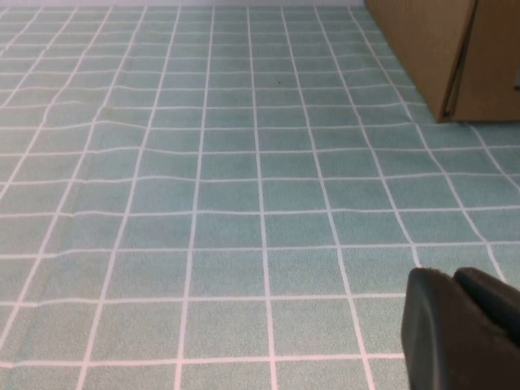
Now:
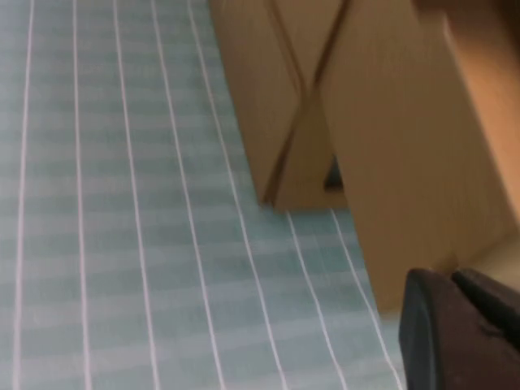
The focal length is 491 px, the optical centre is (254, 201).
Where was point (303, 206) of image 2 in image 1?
[487, 113]
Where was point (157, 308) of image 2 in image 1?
[335, 184]
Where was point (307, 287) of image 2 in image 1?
[502, 177]
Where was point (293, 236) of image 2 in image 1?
[480, 140]
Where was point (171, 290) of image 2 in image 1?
[349, 173]
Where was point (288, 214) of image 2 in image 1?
[472, 128]
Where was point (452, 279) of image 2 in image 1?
on the gripper
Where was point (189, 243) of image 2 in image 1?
[364, 144]
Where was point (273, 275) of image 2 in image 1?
[460, 168]
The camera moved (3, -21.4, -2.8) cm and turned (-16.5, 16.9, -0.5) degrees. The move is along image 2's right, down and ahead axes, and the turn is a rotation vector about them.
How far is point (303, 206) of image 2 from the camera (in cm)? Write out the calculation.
Match in image 1: (487, 113)
Lens distortion: small
Corrected for the turn = (487, 113) rotated by (16.5, -16.9, 0.5) degrees = (341, -29)
Disparity in y = -29 − 206 = -235 px
Pixels from centre = -29 − 201 = -230 px
Depth = (focal length × move down − pixels from centre × move ahead) ÷ disparity = (491 × (-21.4) − (-230) × (-2.8)) ÷ (-235) = (-10507.4 − 644) ÷ (-235) = -11151.4 ÷ (-235) = 47.5 cm
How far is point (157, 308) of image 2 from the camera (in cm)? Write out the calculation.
Match in image 1: (335, 184)
Lens distortion: small
Corrected for the turn = (335, 184) rotated by (16.5, -16.9, 0.5) degrees = (189, 36)
Disparity in y = 36 − 308 = -272 px
Pixels from centre = 36 − 201 = -165 px
Depth = (focal length × move down − pixels from centre × move ahead) ÷ disparity = (491 × (-21.4) − (-165) × (-2.8)) ÷ (-272) = (-10507.4 − 462) ÷ (-272) = -10969.4 ÷ (-272) = 40.3 cm
